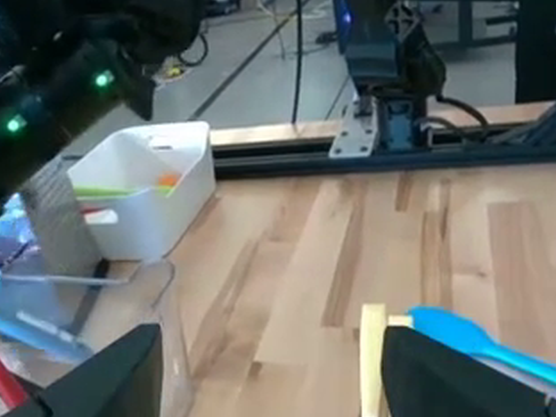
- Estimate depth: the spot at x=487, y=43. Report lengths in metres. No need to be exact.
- Around 3.62 m.
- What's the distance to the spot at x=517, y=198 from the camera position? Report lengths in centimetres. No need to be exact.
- Around 58 cm.
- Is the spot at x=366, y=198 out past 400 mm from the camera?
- Yes.
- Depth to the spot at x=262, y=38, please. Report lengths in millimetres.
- Around 4835 mm.
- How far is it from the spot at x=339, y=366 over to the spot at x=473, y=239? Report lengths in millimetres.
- Around 194 mm.
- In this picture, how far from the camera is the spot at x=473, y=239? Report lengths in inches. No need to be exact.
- Around 21 in.
